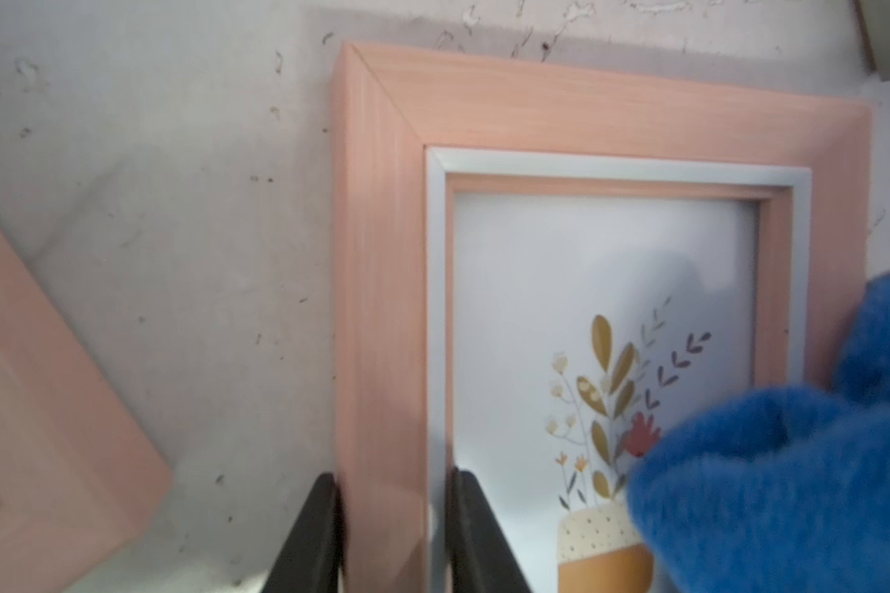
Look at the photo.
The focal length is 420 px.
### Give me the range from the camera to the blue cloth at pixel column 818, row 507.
About 8.5cm.

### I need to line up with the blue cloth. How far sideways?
Right by 8.5cm.

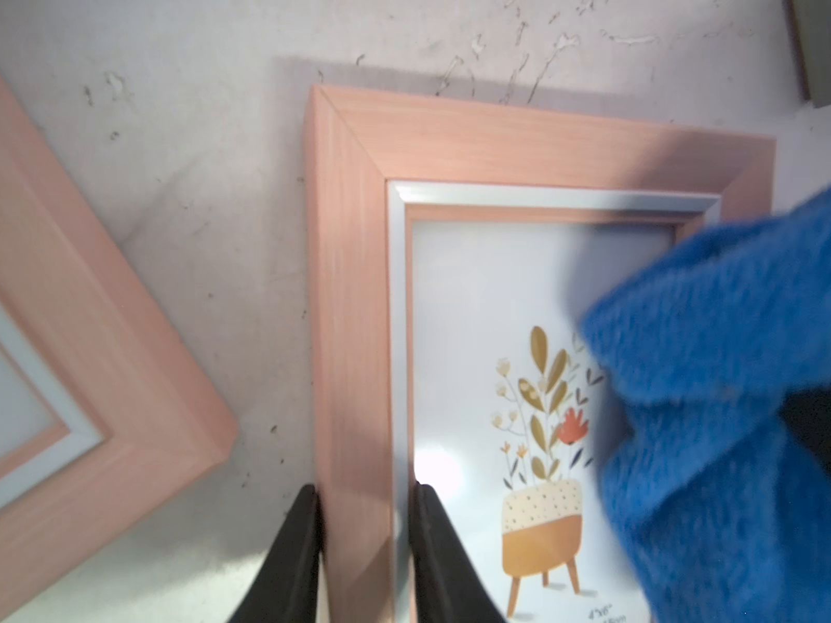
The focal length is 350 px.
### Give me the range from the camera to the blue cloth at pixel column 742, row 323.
About 8.3cm.

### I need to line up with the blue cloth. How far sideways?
Right by 8.8cm.

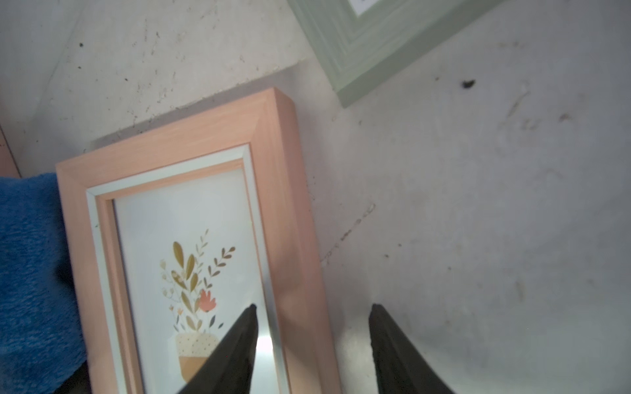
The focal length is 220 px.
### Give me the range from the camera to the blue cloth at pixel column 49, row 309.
About 12.4cm.

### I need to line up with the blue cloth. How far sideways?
Left by 14.8cm.

